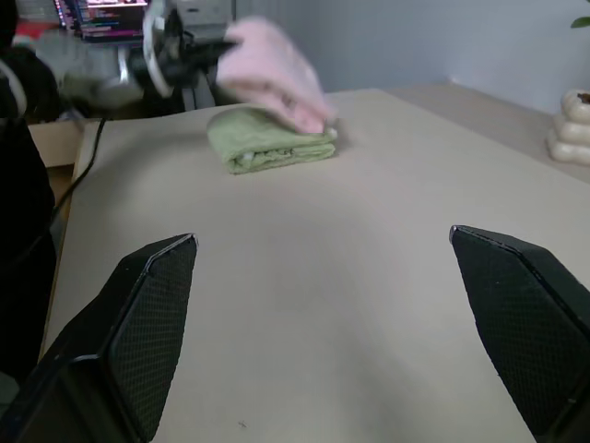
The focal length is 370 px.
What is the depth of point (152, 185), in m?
0.451
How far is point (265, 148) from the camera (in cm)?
47.5
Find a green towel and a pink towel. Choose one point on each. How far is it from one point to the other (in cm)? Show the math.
Green towel: pixel (253, 143), depth: about 47.2 cm
Pink towel: pixel (265, 71), depth: about 44.2 cm
Gap in the image plane: about 8.4 cm
Depth gap = 47.2 - 44.2 = 3.0 cm
Distance = sqrt(gap in the image plane^2 + depth gap^2) = sqrt(8.4^2 + 3.0^2) = 8.9 cm
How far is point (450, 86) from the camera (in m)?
0.831
